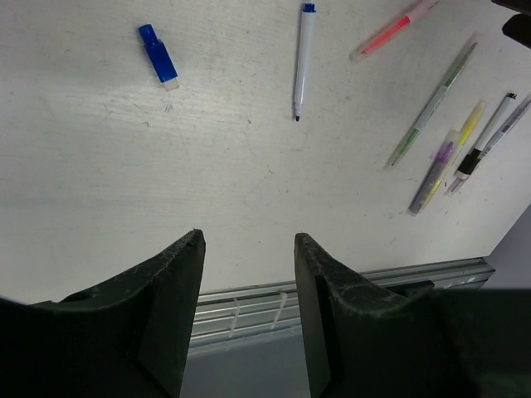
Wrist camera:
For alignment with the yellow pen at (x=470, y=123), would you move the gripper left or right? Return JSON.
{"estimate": "right"}
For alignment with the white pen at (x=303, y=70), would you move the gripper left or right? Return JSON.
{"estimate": "right"}
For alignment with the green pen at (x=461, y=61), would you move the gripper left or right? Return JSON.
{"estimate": "right"}
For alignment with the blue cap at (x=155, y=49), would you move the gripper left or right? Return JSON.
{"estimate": "left"}
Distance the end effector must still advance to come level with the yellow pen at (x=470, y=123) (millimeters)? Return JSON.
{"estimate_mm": 234}
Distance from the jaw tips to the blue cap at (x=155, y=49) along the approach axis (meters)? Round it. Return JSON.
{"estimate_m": 0.12}
